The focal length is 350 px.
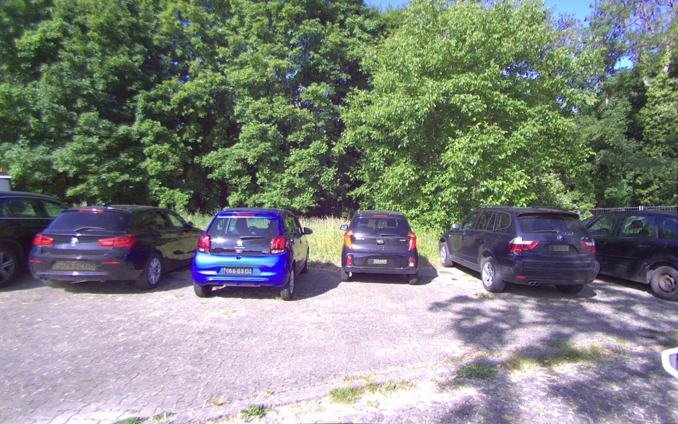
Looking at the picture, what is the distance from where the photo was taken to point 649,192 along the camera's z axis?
26.2 meters

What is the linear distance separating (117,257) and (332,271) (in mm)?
4107

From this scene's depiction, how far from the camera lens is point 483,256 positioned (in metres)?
7.08

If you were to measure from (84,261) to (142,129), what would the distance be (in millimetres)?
19657

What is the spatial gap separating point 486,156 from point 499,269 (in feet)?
29.4

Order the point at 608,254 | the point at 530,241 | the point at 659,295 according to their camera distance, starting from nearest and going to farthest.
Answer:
the point at 530,241 → the point at 659,295 → the point at 608,254

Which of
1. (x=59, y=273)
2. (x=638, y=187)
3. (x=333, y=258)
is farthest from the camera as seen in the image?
(x=638, y=187)

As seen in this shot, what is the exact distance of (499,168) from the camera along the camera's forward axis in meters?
13.6

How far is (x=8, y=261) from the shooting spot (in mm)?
6147

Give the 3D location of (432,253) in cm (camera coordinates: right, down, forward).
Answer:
(271, 110, 1033)

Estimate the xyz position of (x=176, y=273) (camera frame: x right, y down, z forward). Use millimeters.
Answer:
(-3440, 1187, 7260)

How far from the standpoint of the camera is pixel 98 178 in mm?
16895

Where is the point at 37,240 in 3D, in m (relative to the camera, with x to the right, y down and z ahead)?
(-4.78, 0.38, 5.47)

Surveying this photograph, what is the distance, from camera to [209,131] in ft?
67.4

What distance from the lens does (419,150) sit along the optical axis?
18.0 meters

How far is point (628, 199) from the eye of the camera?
31396 millimetres

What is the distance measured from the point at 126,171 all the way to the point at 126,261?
14662mm

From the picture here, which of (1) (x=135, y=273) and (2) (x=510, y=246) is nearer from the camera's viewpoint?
(1) (x=135, y=273)

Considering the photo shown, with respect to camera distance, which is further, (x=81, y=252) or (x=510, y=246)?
(x=510, y=246)

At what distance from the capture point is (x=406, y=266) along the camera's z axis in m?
6.92

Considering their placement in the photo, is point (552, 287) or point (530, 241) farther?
point (552, 287)

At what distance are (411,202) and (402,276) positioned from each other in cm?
867

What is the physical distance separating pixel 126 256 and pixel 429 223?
496 inches
